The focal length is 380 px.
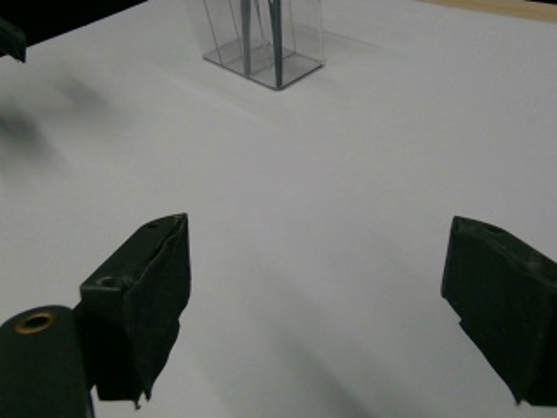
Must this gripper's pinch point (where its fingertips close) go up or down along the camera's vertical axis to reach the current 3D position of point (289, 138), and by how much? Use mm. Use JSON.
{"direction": "up", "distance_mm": 58}

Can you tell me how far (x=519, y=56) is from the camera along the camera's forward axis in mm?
300

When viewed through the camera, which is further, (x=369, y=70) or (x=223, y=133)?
(x=369, y=70)

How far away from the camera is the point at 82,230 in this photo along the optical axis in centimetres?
24.7

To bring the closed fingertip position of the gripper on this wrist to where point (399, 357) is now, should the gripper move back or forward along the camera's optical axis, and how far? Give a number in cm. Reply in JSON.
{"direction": "forward", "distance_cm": 4.5}

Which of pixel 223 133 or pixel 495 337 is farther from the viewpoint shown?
pixel 223 133

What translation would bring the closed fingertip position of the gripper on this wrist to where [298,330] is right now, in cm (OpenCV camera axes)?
(0.0, 4.9, 6.1)

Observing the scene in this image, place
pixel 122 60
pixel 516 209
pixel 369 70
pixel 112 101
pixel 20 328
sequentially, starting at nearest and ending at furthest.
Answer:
pixel 20 328
pixel 516 209
pixel 369 70
pixel 112 101
pixel 122 60

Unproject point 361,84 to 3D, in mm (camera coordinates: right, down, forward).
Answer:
(67, -101, 308)

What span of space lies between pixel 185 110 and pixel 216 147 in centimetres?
7.0

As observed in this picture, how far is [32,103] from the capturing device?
0.392 m

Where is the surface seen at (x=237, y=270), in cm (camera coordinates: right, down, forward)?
(-2.2, 3.3, 20.3)

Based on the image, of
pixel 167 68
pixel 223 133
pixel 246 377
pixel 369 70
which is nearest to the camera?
pixel 246 377

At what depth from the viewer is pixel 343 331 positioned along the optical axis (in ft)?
0.556

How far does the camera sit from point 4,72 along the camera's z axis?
46.0cm

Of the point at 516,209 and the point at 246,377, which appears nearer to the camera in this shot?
the point at 246,377

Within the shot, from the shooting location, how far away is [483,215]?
0.651 feet

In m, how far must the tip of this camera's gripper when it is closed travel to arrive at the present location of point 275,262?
0.093

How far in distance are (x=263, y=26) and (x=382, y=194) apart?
6.31 inches

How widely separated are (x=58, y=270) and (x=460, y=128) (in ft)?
0.885

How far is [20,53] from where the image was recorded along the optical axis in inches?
11.99

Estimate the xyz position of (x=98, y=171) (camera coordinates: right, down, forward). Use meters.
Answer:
(-0.138, -0.029, 0.289)

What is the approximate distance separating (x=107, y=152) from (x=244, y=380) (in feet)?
0.731

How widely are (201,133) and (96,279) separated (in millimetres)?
245

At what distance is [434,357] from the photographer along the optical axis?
155 mm

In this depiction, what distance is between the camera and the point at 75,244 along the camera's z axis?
0.783 feet
